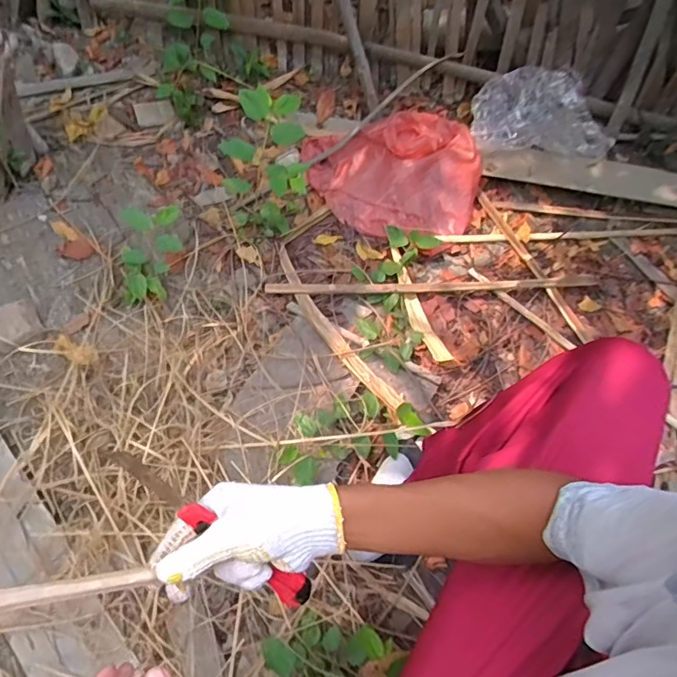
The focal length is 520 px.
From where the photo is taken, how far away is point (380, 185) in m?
1.139

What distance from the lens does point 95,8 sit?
1.275 metres

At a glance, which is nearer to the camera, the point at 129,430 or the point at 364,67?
the point at 129,430

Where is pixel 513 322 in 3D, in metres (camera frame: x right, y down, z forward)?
(0.359, -0.033, 1.067)

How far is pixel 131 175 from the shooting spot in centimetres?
112.5

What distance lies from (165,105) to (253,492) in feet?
3.582

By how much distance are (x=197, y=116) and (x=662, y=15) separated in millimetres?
1020

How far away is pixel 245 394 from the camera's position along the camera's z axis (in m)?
0.864

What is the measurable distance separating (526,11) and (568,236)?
522 mm

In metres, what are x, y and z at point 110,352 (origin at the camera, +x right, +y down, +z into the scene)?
(-0.389, 0.025, 0.888)

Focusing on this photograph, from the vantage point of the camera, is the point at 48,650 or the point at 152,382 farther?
the point at 152,382

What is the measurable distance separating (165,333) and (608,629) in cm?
78.4

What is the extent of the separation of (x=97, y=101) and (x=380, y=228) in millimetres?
702

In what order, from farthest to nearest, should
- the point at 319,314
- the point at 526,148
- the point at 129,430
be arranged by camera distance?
the point at 526,148, the point at 319,314, the point at 129,430

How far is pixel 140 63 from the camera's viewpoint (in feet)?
4.141

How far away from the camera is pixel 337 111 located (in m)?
1.292

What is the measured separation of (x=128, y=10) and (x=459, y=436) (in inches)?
51.07

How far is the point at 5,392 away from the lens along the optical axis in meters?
0.819

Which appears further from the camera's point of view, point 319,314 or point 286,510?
point 319,314

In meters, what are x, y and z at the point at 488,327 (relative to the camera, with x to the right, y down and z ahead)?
(0.303, -0.022, 1.048)

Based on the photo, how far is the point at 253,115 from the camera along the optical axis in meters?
1.009

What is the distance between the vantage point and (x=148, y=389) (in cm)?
85.8

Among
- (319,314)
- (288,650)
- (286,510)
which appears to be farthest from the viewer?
(319,314)
